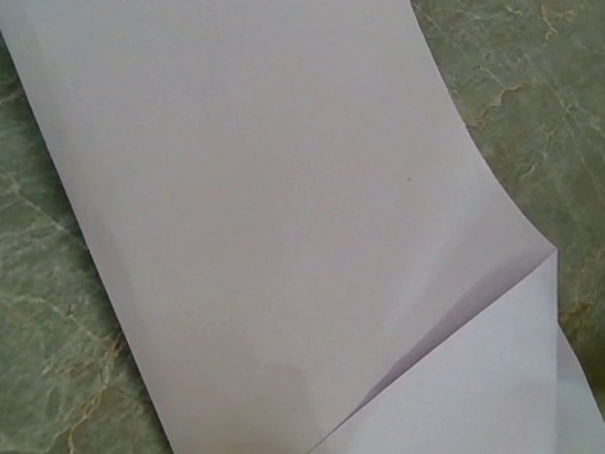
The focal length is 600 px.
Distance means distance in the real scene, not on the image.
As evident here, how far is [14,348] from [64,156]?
31mm

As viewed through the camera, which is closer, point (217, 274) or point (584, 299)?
point (217, 274)

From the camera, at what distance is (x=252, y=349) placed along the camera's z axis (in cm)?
9.9

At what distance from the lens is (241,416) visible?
0.094 m

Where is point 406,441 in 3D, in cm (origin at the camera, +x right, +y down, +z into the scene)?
(1.9, 3.9, 10.7)

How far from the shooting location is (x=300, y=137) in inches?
4.72

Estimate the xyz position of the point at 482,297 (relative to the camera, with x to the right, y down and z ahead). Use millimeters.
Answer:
(40, 16, 130)

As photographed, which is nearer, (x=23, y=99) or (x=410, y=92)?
(x=23, y=99)

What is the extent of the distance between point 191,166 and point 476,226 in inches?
2.70

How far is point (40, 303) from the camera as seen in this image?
0.284ft

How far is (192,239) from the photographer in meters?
0.101

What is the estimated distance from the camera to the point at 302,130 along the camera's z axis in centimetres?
12.1

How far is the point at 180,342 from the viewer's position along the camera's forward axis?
94 mm

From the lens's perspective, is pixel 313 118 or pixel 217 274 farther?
pixel 313 118

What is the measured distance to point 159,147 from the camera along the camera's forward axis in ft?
0.340

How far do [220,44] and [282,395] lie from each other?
66 millimetres

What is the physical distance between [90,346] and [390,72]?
9.2 centimetres
